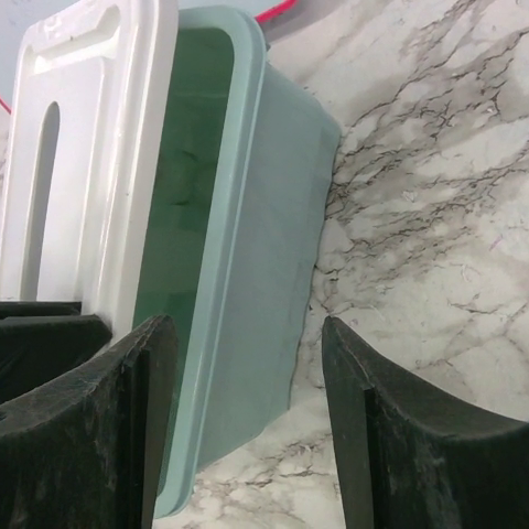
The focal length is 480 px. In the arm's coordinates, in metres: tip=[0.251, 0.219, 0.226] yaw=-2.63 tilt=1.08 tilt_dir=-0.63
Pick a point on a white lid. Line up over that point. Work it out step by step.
White lid: pixel (81, 132)
Where the gripper would land: (455, 308)
Gap right in the image ~ -0.126 m
Gap up in the image ~ 0.094 m
Image right, in the arm's axes = (cos(yaw), sin(yaw)) = (cos(-2.63), sin(-2.63)) = (-0.872, -0.490)
Image up, in the arm's axes = (-sin(yaw), cos(yaw)) = (0.490, -0.872)
Move = gap right * image right + gap up * image up = -0.126 * (-0.872, -0.490) + 0.094 * (0.490, -0.872) = (0.156, -0.020) m
Goal = tip + move = (0.251, 0.219) + (0.156, -0.020) = (0.407, 0.199) m
Distance to move = sqrt(0.156**2 + (-0.020)**2) = 0.157 m
Lined up before the move (within 0.02 m)? 0.157 >= 0.02, so no
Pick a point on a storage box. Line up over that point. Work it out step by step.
Storage box: pixel (268, 220)
Where the gripper would land: (455, 308)
Gap right in the image ~ -0.082 m
Gap up in the image ~ 0.055 m
Image right, in the arm's axes = (cos(yaw), sin(yaw)) = (cos(-2.63), sin(-2.63)) = (-0.872, -0.490)
Image up, in the arm's axes = (-sin(yaw), cos(yaw)) = (0.490, -0.872)
Move = gap right * image right + gap up * image up = -0.082 * (-0.872, -0.490) + 0.055 * (0.490, -0.872) = (0.098, -0.008) m
Goal = tip + move = (0.251, 0.219) + (0.098, -0.008) = (0.349, 0.211) m
Distance to move = sqrt(0.098**2 + (-0.008)**2) = 0.098 m
Lined up before the move (within 0.02 m)? 0.098 >= 0.02, so no
